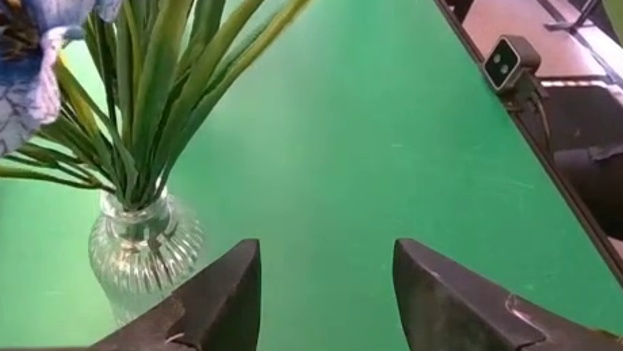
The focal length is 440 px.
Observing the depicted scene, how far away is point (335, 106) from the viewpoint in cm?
44.4

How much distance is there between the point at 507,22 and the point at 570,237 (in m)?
2.44

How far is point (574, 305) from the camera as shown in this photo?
1.107 feet

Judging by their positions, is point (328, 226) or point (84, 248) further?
point (328, 226)

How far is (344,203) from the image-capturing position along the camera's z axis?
366mm

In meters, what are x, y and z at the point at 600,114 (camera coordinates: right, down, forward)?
(1.320, -0.278, 2.074)

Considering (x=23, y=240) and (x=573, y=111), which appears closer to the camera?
(x=23, y=240)

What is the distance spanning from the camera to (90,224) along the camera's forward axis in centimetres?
31.5

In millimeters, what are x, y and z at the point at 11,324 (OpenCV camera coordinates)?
(-189, 94, 262)

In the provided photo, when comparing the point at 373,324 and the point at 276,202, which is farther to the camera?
the point at 276,202

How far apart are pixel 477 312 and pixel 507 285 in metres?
0.30

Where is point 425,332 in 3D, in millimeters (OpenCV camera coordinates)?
(22, 31, 86)

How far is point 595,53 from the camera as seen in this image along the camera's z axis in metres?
2.43

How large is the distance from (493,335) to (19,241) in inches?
13.06

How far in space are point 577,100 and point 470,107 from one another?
6.456 ft

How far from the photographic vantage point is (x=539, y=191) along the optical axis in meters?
0.41

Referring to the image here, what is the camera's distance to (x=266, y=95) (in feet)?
1.44

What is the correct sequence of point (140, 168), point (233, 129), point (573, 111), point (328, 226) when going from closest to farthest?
point (140, 168)
point (328, 226)
point (233, 129)
point (573, 111)

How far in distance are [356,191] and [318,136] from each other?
7.0 centimetres

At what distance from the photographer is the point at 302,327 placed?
0.29m

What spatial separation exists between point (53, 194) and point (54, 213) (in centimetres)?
1.9

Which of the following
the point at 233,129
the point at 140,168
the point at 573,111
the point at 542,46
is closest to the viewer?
the point at 140,168

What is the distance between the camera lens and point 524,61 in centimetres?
45.9
